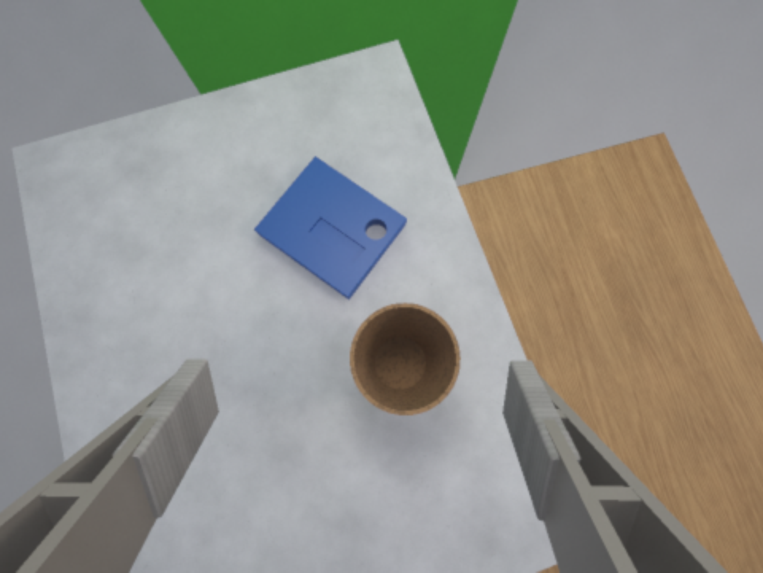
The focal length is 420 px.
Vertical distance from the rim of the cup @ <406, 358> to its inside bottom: 9.5 cm
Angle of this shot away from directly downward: 12 deg
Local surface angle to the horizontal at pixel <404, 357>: 0 deg
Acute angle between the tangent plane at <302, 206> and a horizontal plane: 0 deg
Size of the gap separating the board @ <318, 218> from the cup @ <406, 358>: 4.9 cm
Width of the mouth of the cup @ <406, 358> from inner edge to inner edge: 7.2 cm
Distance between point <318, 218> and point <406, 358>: 15.8 cm
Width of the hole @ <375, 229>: 2.1 cm
